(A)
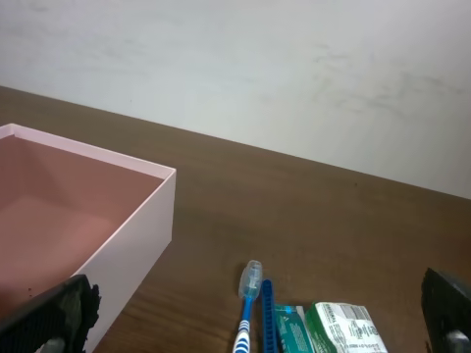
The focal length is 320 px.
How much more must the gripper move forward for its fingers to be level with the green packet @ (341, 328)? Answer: 0.112 meters
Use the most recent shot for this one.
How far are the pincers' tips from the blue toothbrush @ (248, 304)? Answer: 0.220 meters
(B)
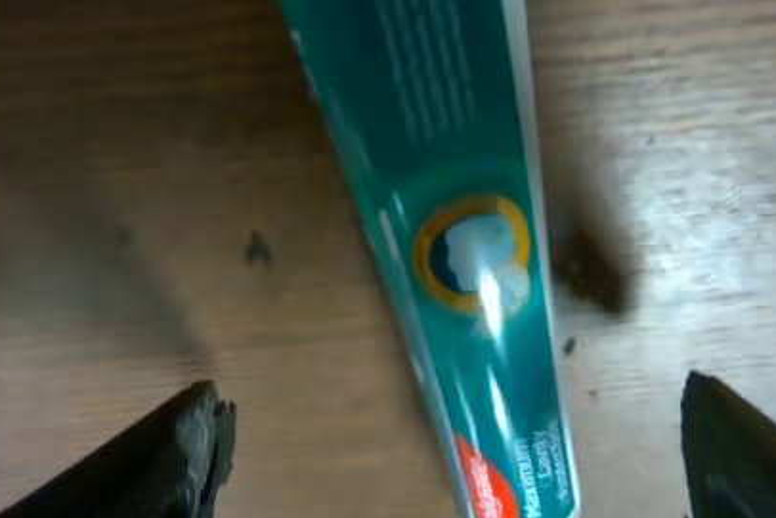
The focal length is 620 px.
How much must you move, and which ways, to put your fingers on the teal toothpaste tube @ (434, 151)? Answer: right: 0.001 meters, up: 0.045 meters, back: 0.004 meters
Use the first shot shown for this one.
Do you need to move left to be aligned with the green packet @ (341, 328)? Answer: nope
